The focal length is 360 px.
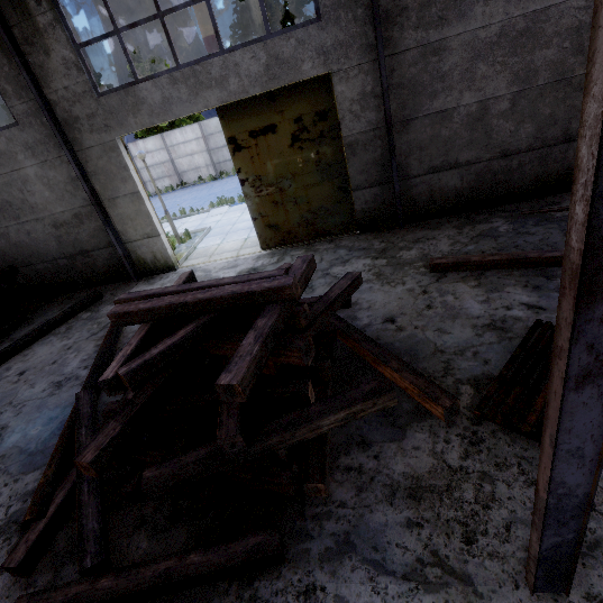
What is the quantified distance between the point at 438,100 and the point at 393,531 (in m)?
8.37

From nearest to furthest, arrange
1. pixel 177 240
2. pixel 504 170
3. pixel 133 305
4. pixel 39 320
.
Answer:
pixel 133 305 < pixel 504 170 < pixel 39 320 < pixel 177 240

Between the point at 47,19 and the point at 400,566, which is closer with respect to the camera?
the point at 400,566

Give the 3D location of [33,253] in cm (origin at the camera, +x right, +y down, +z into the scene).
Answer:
(-848, -154, 1110)

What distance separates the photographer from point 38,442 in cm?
571

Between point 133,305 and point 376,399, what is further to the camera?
point 133,305

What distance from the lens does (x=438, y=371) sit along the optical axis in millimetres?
4985

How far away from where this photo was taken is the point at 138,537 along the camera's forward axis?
13.0ft

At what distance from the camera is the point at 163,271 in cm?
1101

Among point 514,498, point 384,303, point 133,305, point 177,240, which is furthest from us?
point 177,240

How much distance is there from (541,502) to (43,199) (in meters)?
12.6

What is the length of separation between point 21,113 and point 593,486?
41.3 ft

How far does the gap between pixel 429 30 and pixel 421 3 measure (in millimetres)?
495

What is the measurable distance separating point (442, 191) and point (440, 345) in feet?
17.0

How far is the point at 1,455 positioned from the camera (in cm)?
567

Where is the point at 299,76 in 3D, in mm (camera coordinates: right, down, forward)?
(-60, -5043, 8011)

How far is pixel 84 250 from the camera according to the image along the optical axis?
1088cm

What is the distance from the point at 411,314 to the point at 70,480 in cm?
552

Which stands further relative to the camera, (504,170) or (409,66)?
(504,170)

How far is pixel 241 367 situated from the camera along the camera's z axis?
3.29 m

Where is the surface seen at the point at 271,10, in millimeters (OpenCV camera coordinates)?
(-1826, -17298, 21147)

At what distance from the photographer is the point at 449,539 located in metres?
3.27

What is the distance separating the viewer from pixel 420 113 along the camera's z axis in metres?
8.20
